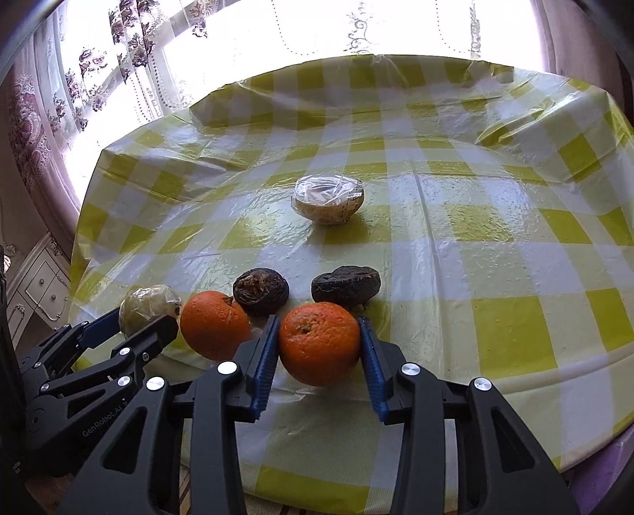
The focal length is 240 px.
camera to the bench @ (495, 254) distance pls The camera is 15.4 cm from the bench @ (495, 254).
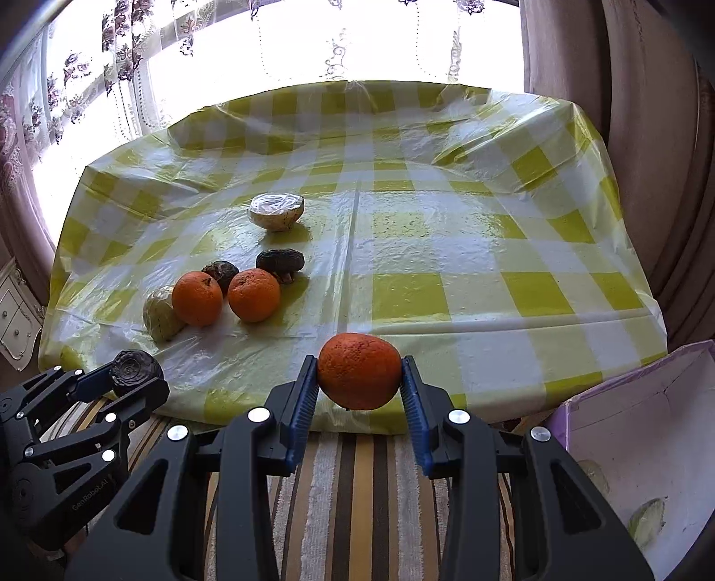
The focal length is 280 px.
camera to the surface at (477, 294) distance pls The camera is 20.5 cm from the surface at (477, 294).
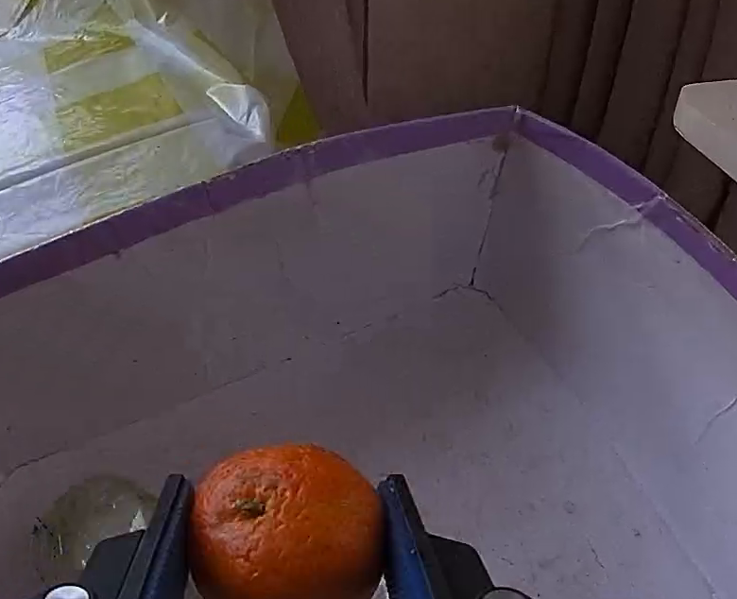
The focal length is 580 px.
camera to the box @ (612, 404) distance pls The camera is 26.4 cm from the box @ (612, 404).
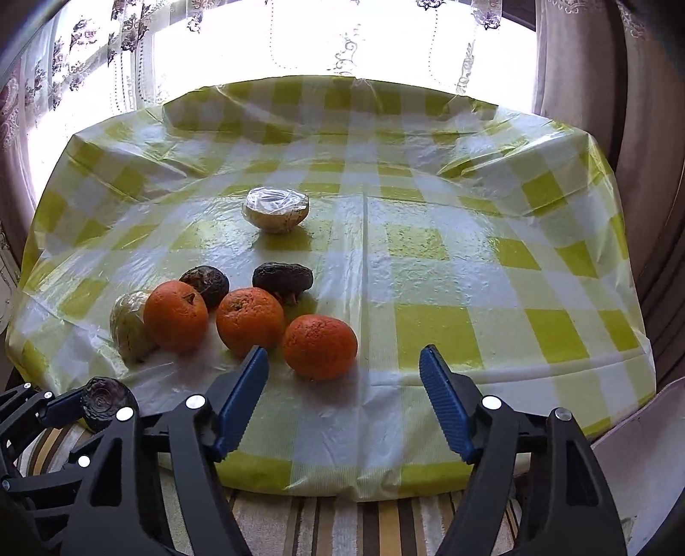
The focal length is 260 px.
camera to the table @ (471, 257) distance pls The camera is 23.2 cm from the table @ (471, 257).
